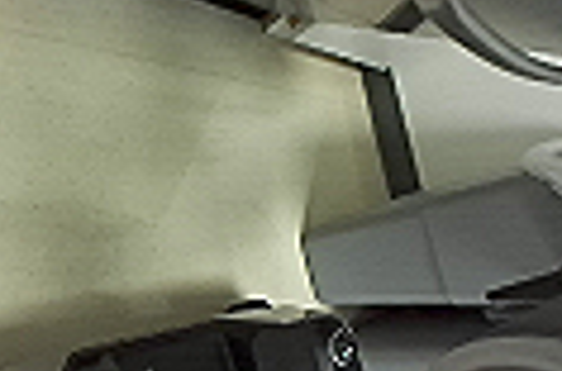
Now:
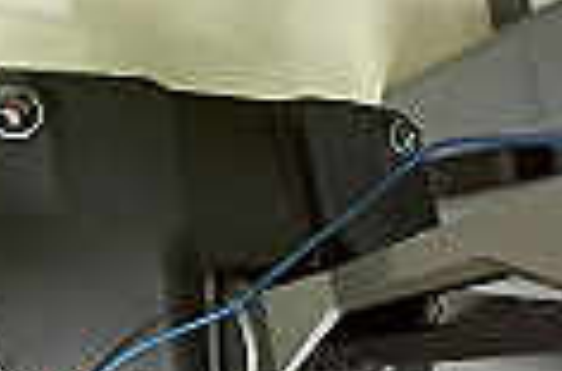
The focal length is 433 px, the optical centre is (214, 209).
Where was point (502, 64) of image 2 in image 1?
[405, 236]
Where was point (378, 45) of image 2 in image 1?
[292, 192]
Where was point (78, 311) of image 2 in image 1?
out of view
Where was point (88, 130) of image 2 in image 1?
out of view
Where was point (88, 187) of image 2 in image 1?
out of view
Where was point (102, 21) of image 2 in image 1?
[26, 225]
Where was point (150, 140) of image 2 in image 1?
out of view
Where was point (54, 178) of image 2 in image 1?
out of view
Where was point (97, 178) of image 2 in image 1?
out of view
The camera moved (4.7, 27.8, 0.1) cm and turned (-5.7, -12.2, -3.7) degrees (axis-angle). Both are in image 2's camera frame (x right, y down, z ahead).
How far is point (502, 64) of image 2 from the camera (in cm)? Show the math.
Same point in image 1: (405, 236)
Lens distortion: small
With the camera's turn undone = (405, 236) rotated by (5.7, 12.2, 3.7) degrees = (527, 211)
Shift in y = 211 - 64 = 147 px
Pixels from centre = 211 - 209 = 2 px
Depth = (focal length * move down - pixels from centre * move ahead) / shift = (433 * 27.8 - 2 * 0.1) / 147 = (12037.4 - 0.2) / 147 = 12037.2 / 147 = 81.9 cm
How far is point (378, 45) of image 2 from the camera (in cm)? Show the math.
Same point in image 1: (292, 192)
Lens distortion: small
With the camera's turn undone = (292, 192) rotated by (5.7, 12.2, 3.7) degrees = (396, 154)
Shift in y = 154 - 45 = 109 px
Pixels from centre = 154 - 209 = -55 px
Depth = (focal length * move down - pixels from centre * move ahead) / shift = (433 * 27.8 - (-55) * 0.1) / 109 = (12037.4 - (-5.5)) / 109 = 12042.9 / 109 = 110.5 cm
